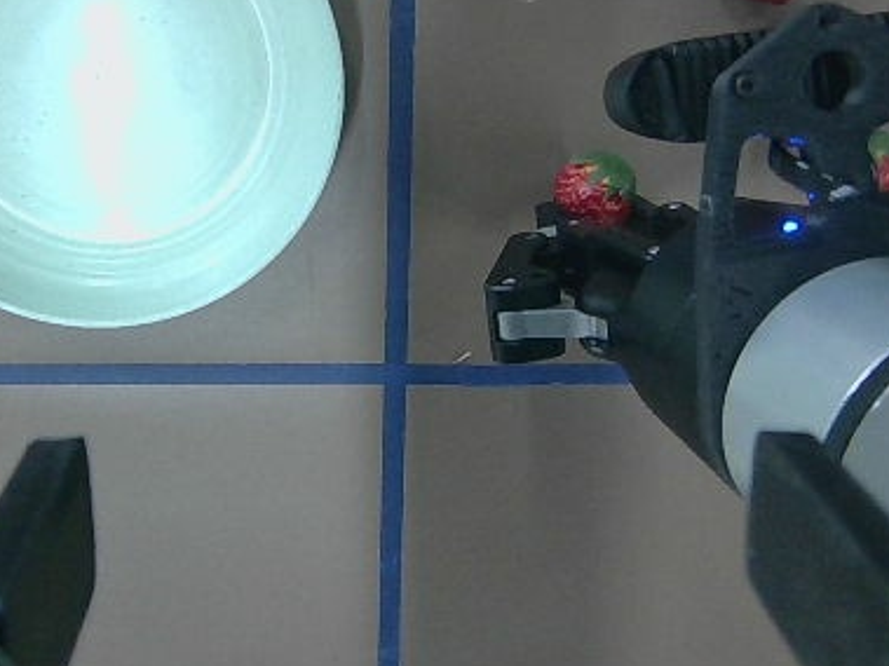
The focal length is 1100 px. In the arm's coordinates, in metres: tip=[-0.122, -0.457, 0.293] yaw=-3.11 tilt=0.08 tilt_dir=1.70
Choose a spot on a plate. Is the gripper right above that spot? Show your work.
Plate: pixel (83, 62)
Going straight down, the gripper lands at: (379, 82)
Gap right in the image ≈ -0.117 m
Gap up in the image ≈ 0.011 m
Image right, in the arm's axes = (cos(yaw), sin(yaw)) = (cos(-3.11), sin(-3.11)) = (-1.000, -0.032)
Image up, in the arm's axes = (-sin(yaw), cos(yaw)) = (0.032, -1.000)
Move = gap right × image right + gap up × image up = -0.117 × (-1.000, -0.032) + 0.011 × (0.032, -1.000) = (0.117, -0.007) m
New position = tip + move = (-0.122, -0.457) + (0.117, -0.007) = (-0.005, -0.464) m
Distance to move = √(0.117² + (-0.007)²) = 0.117 m
Lined up (within 0.02 m)? 0.117 ≥ 0.02, so no
